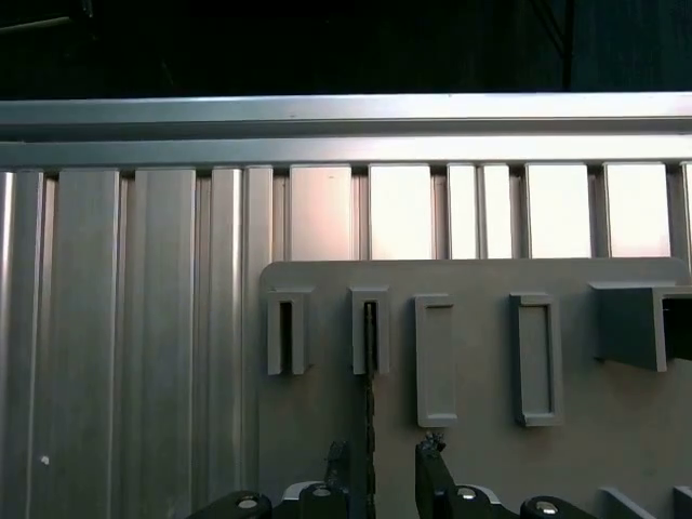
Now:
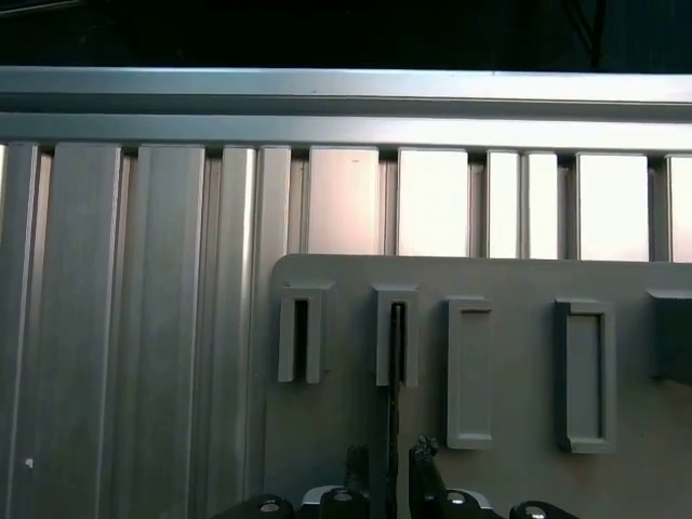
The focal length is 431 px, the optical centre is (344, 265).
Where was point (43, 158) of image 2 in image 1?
[48, 183]
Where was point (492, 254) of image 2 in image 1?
[454, 254]
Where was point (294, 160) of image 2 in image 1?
[276, 177]
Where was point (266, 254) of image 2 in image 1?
[254, 263]
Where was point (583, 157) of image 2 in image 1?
[531, 167]
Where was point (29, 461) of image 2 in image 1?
[45, 458]
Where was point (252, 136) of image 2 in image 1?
[238, 158]
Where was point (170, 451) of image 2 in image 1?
[173, 441]
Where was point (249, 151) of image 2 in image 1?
[235, 171]
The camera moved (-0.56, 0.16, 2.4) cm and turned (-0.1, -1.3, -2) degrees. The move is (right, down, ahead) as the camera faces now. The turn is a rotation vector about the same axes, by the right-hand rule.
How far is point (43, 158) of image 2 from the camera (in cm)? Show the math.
In image 1: (48, 183)
Lens distortion: small
With the camera's turn undone = (48, 183) rotated by (0.1, 1.3, 2) degrees = (65, 173)
Shift in x = 65 - 43 = 22 px
Pixels from centre = 65 - 344 = -279 px
Depth = (focal length * move right - pixels from centre * move ahead) / shift = (431 * (-0.56) - (-279) * 2.4) / 22 = (-241.36 - (-669.6)) / 22 = 428.24 / 22 = 19.5 cm
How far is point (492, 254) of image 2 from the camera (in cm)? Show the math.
In image 1: (454, 254)
Lens distortion: small
With the camera's turn undone = (454, 254) rotated by (0.1, 1.3, 2) degrees = (465, 257)
Shift in x = 465 - 492 = -27 px
Pixels from centre = 465 - 344 = 121 px
Depth = (focal length * move right - pixels from centre * move ahead) / shift = (431 * (-0.56) - 121 * 2.4) / (-27) = (-241.36 - 290.4) / (-27) = -531.76 / (-27) = 19.7 cm
